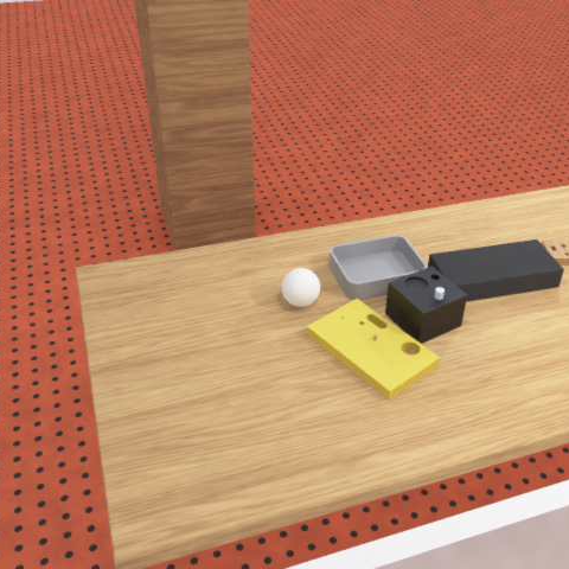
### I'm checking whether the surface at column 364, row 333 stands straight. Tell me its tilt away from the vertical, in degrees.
90 deg.

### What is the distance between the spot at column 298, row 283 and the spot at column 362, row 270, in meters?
0.172 metres.

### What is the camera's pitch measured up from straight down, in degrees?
52 deg.

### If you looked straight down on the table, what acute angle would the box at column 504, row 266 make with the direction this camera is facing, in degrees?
77 deg.

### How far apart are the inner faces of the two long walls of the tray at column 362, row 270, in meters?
0.114 metres.

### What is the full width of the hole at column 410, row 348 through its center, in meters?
0.031 metres.

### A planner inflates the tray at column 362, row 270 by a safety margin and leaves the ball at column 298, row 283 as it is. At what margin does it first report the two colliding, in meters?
0.050 metres.

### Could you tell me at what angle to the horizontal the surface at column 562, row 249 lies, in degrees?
1 deg.

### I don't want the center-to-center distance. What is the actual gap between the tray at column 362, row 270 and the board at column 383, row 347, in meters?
0.016 metres.

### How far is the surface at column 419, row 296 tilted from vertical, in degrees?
87 deg.

